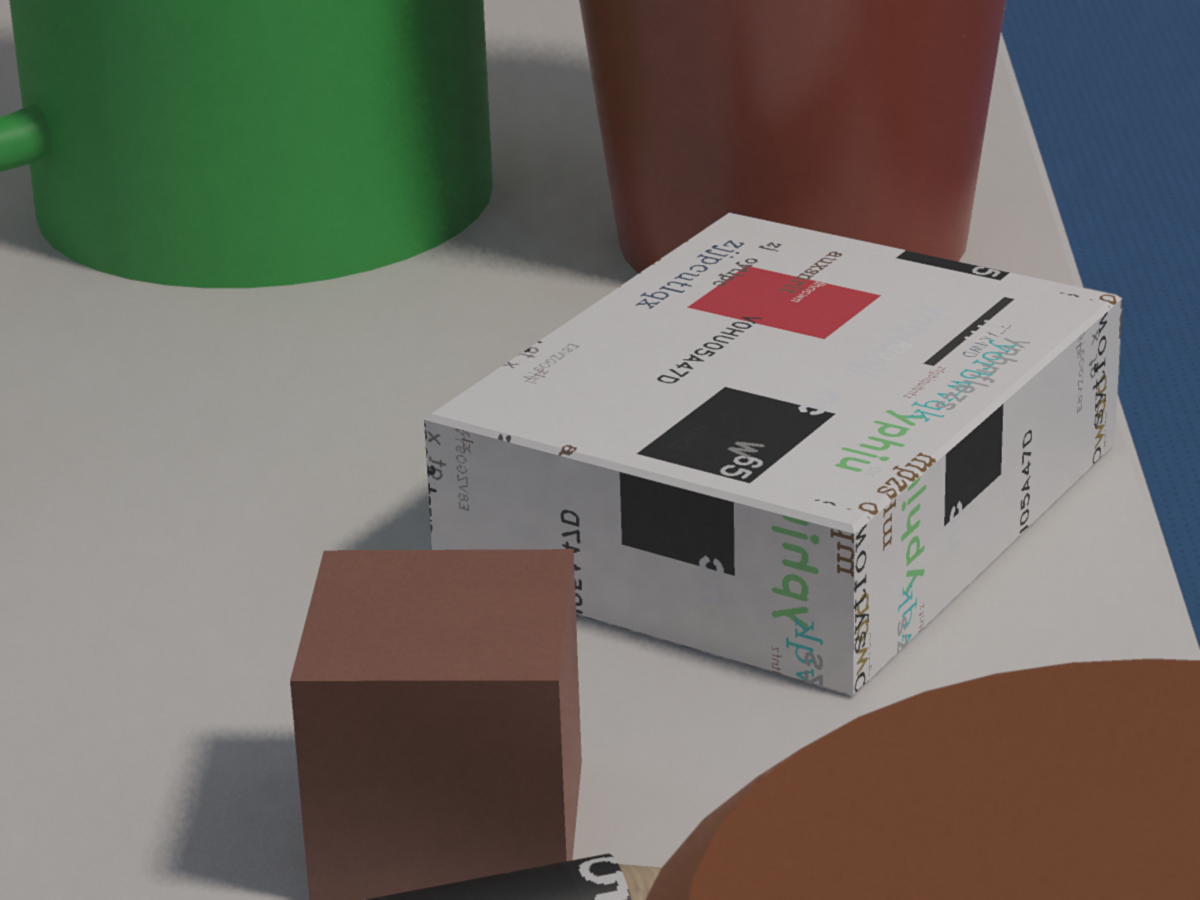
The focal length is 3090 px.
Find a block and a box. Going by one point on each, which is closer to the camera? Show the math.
Block: at (436, 718), depth: about 37.4 cm
Box: at (783, 442), depth: about 43.7 cm
Compare the depths: 37.4 < 43.7
Closer: block
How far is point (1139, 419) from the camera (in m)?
2.38
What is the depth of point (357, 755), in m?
0.38
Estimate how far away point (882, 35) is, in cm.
51.5
